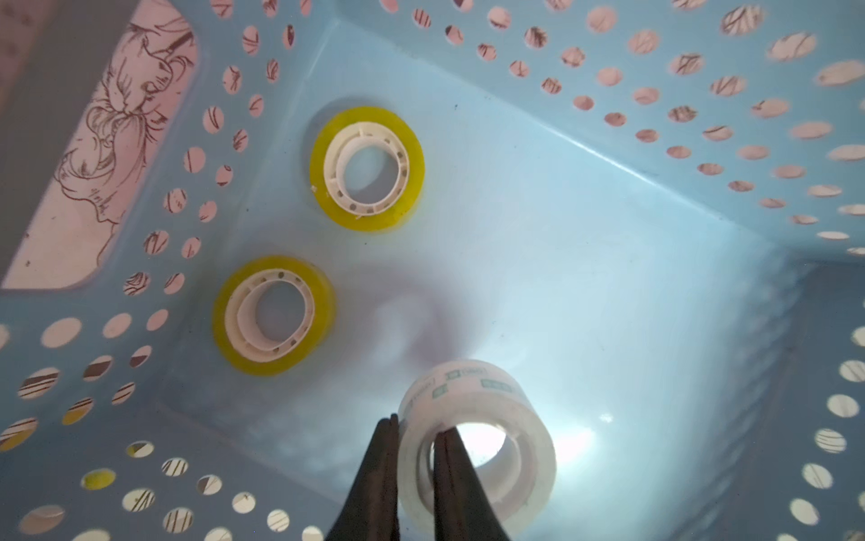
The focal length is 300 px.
Input: Width of the yellow tape roll at (358, 128) please.
Output: Approximately 5.0 centimetres.
